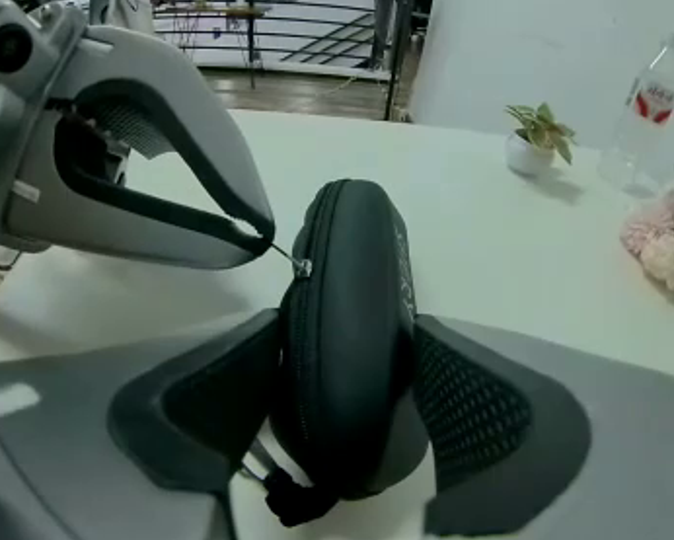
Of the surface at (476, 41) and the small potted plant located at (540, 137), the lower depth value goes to the small potted plant located at (540, 137).
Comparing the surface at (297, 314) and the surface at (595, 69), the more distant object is the surface at (595, 69).
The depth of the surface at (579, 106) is 54 cm.
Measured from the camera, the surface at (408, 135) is 34 cm away.
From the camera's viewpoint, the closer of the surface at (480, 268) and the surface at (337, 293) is the surface at (337, 293).
